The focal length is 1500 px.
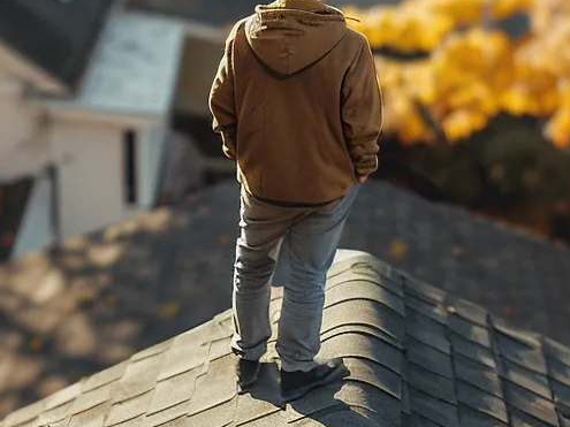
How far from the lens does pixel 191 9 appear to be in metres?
22.6

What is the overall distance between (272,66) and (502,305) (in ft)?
17.9

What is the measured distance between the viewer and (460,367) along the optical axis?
5.56 meters

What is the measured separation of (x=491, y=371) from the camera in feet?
18.6

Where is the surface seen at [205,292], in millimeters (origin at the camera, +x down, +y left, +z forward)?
(533, 531, 10112)

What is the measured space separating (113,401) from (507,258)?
5.88 m

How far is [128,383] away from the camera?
227 inches

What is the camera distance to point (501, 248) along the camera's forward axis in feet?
37.0

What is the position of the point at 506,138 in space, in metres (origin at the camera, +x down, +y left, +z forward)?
(-1.07, -3.15, 21.25)

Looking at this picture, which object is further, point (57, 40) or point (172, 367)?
point (57, 40)

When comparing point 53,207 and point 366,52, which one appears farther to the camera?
point 53,207

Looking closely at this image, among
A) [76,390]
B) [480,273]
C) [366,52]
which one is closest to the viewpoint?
[366,52]

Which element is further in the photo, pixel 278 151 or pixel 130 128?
pixel 130 128

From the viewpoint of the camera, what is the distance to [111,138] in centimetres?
1761

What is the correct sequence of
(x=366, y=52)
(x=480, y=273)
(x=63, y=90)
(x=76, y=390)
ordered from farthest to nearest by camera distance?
(x=63, y=90) > (x=480, y=273) > (x=76, y=390) > (x=366, y=52)

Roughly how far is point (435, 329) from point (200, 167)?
15043 mm

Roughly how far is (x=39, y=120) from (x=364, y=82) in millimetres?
12954

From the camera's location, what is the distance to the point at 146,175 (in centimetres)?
1777

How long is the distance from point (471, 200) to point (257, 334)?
52.3 ft

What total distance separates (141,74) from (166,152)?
4.12 ft

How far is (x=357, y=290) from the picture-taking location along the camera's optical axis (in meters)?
5.73

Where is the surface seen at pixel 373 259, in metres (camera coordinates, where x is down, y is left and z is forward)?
(0.19, -0.36, 6.03)

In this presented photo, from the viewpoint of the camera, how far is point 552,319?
33.1ft
